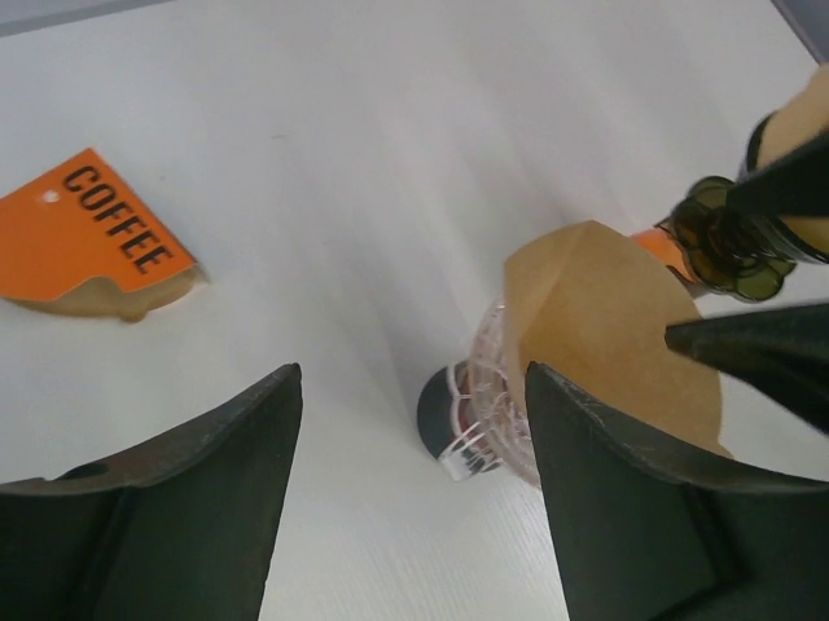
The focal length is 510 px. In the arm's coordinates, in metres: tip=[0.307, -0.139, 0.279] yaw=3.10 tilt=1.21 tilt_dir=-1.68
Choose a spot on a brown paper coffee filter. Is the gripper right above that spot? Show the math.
Brown paper coffee filter: pixel (591, 300)
Going straight down, the gripper lands at: (361, 441)
Offset right in the image ≈ 0.091 m
Offset up in the image ≈ 0.048 m
Image right, in the arm's axes = (cos(yaw), sin(yaw)) = (cos(3.10), sin(3.10)) = (-0.999, 0.042)
Image up, in the arm's axes = (-sin(yaw), cos(yaw)) = (-0.042, -0.999)
Move = offset right × image right + offset up × image up = 0.091 × (-0.999, 0.042) + 0.048 × (-0.042, -0.999) = (-0.093, -0.044) m
New position = tip + move = (0.307, -0.139) + (-0.093, -0.044) = (0.214, -0.183) m
Length of the move = √((-0.093)² + (-0.044)²) = 0.103 m
Lined up (within 0.02 m)? 0.103 ≥ 0.02, so no
